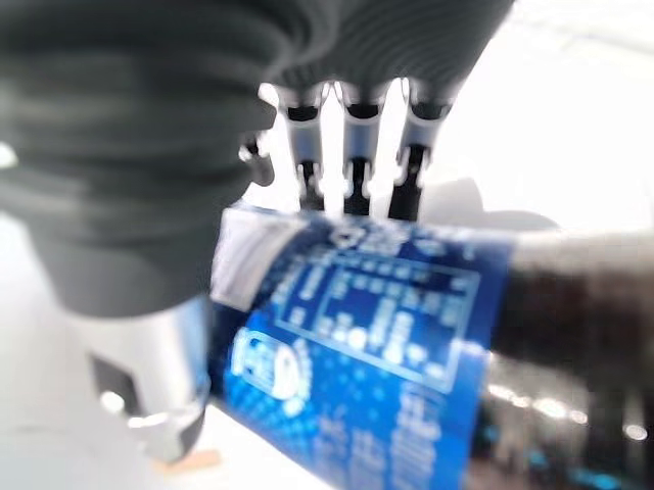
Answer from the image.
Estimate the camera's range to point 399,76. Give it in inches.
Point 399,76 sits about 3.5 in away.
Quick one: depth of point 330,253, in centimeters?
Somewhere near 8.8 cm.
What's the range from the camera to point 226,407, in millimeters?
I'd estimate 93 mm.
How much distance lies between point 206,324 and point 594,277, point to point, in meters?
0.085 m or so.
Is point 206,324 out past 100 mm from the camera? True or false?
False.
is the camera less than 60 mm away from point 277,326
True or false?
False.
